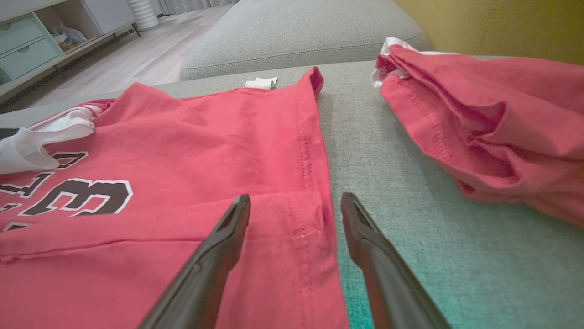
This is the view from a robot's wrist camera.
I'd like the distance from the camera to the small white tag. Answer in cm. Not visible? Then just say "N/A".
23
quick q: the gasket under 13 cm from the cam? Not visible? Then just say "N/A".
N/A
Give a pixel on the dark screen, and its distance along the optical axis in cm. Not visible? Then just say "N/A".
N/A
